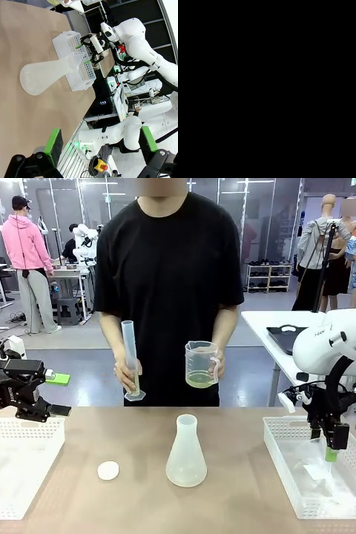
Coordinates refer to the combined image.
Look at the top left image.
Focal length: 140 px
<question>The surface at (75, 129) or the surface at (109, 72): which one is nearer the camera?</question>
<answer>The surface at (75, 129).</answer>
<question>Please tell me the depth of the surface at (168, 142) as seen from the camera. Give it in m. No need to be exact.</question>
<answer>Approx. 2.6 m.</answer>
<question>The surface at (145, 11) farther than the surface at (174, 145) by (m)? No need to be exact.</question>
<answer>Approx. 1.2 m.</answer>
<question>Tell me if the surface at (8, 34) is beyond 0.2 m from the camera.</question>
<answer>Yep.</answer>
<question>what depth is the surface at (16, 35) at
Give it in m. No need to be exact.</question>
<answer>Approx. 0.4 m.</answer>
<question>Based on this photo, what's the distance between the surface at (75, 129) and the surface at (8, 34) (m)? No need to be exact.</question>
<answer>Approx. 0.5 m.</answer>
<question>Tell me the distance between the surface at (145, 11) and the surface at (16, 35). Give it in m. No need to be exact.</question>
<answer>Approx. 4.3 m.</answer>
